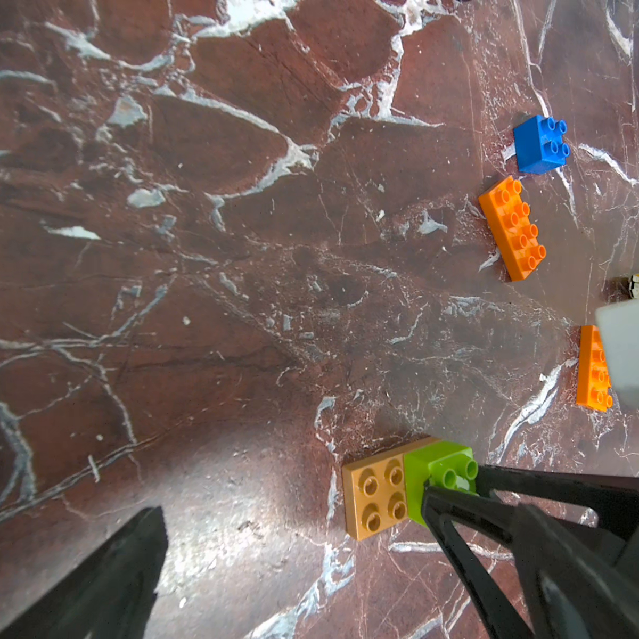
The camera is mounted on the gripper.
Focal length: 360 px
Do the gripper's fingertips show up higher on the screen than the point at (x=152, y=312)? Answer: No.
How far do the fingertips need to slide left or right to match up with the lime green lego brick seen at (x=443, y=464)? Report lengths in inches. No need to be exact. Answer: Something like 2 in to the right.
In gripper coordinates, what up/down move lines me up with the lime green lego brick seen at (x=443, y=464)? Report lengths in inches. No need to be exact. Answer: For the arm to point straight at the lime green lego brick seen at (x=443, y=464), its up/down shift in gripper coordinates is 2 in down.
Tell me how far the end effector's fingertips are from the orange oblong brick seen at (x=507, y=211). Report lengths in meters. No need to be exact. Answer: 0.23 m away.
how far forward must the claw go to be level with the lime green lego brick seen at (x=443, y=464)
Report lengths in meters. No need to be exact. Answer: The lime green lego brick seen at (x=443, y=464): 0.07 m.
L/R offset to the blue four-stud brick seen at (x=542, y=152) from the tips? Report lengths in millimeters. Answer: Maybe 151 mm to the right.
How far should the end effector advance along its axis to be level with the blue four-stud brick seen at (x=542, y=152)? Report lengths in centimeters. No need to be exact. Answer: 22 cm from the fingertips.
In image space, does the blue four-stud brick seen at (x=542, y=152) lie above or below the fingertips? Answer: In the image, the blue four-stud brick seen at (x=542, y=152) is above the fingertips.
